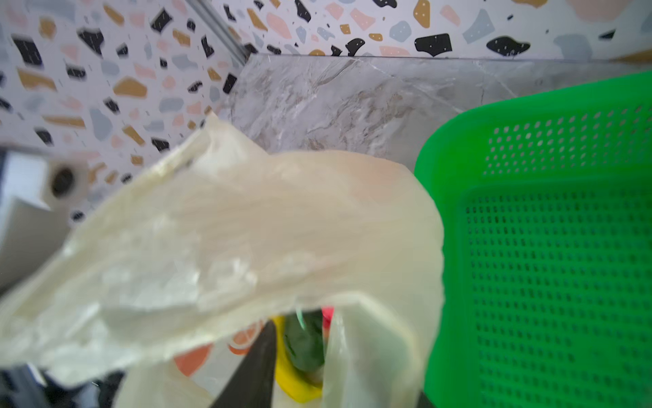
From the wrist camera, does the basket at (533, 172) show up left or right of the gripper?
Right, no doubt.
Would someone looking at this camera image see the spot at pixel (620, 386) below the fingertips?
Yes.
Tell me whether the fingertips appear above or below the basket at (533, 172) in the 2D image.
The fingertips appear below the basket at (533, 172) in the 2D image.
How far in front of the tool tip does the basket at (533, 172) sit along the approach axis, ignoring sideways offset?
Close to 16.4 centimeters.
